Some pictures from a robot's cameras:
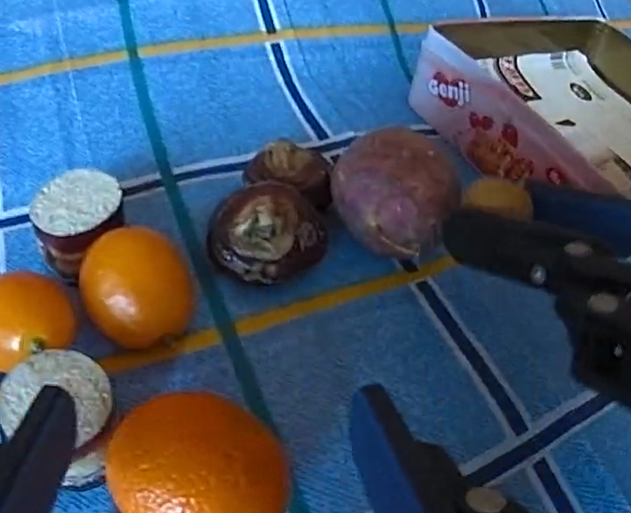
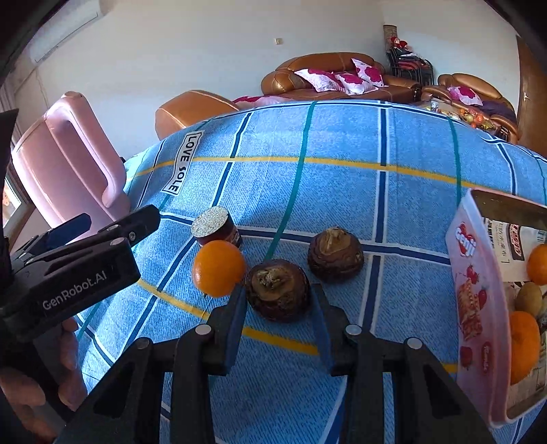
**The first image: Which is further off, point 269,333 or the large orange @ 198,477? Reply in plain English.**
Point 269,333 is farther.

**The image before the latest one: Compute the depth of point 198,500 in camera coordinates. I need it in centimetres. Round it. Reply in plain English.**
Maybe 10 cm.

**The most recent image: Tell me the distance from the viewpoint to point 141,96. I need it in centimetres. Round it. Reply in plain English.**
Approximately 133 cm.

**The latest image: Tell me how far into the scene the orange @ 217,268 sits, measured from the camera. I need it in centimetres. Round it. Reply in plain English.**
13 cm from the camera.

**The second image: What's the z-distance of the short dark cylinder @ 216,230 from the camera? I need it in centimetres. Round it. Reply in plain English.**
Close to 15 cm.

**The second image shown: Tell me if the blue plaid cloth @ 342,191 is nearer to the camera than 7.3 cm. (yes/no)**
No

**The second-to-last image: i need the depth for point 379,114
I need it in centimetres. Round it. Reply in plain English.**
Around 28 cm.

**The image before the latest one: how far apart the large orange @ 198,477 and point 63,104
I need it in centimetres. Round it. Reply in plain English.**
Roughly 19 cm in a straight line.

